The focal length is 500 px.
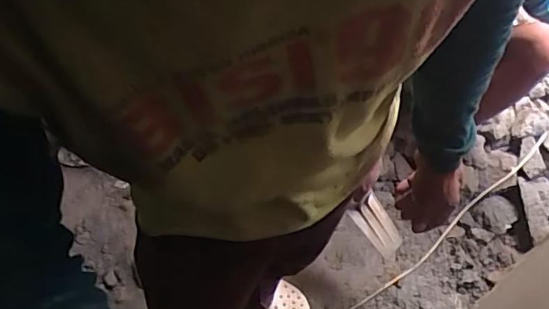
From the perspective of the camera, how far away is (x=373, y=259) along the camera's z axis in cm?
145.3

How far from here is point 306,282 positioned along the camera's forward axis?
1.38 m

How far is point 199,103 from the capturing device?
0.33m

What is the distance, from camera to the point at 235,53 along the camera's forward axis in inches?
11.81

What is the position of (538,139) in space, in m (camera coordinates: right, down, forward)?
(0.823, -0.047, 1.539)

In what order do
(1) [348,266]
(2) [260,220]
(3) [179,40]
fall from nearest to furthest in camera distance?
(3) [179,40] < (2) [260,220] < (1) [348,266]

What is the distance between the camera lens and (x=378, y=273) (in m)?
1.43

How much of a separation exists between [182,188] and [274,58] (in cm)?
14.5

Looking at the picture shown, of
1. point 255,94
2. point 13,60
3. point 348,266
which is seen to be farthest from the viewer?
point 348,266

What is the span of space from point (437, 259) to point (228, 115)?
126.7 centimetres

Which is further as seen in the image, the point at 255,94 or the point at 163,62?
the point at 255,94

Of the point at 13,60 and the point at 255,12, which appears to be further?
the point at 255,12

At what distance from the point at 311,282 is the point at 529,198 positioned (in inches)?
28.43

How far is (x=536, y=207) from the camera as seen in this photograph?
1490 millimetres

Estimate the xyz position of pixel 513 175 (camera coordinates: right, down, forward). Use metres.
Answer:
(0.743, 0.064, 1.531)

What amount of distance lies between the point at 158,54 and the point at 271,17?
0.213 ft

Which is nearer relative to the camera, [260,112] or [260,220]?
[260,112]

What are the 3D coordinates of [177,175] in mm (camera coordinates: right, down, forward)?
(-74, 16, 387)

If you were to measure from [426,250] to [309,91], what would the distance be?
123.3cm

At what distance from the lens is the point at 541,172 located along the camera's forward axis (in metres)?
1.53

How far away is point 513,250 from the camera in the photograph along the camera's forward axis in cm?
144.5

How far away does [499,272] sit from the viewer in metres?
1.41

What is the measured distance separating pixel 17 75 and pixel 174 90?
0.09 meters
